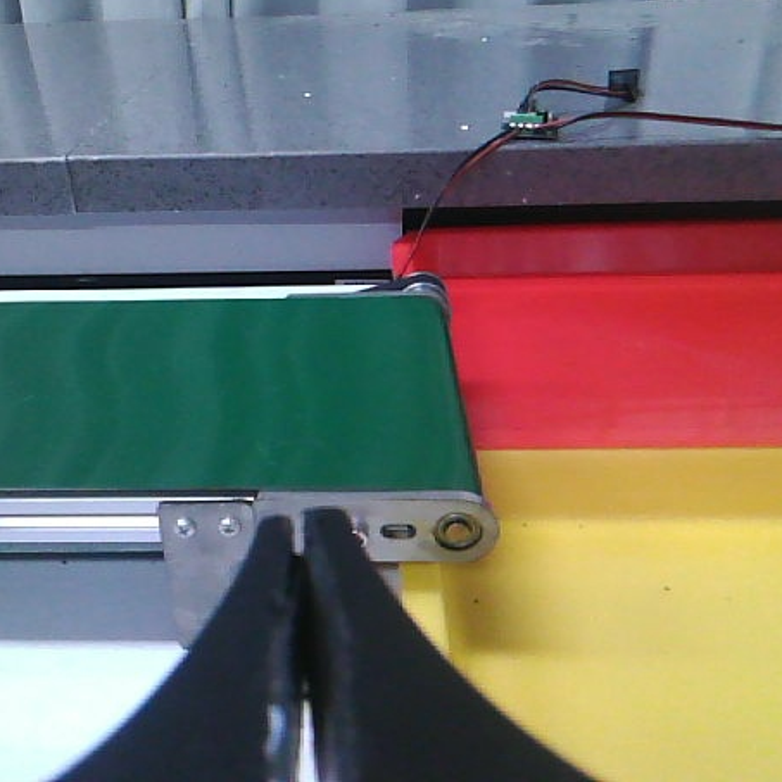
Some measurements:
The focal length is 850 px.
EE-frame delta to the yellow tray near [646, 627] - Right: 12.6 centimeters, down: 13.7 centimeters, forward: 16.3 centimeters.
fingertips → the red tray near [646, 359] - 41.3 centimeters.
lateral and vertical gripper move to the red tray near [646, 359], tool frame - Right: 19.2 centimeters, down: 10.4 centimeters.
